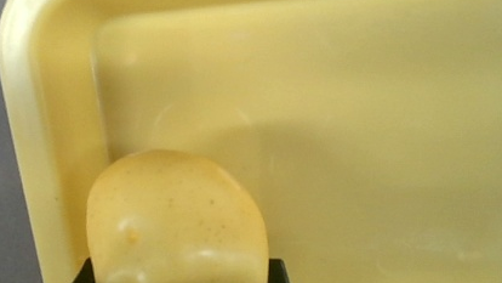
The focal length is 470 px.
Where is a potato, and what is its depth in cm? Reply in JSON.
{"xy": [177, 272], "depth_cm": 11.8}
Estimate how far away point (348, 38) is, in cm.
18.5
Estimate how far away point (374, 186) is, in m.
0.198
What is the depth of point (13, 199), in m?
0.216
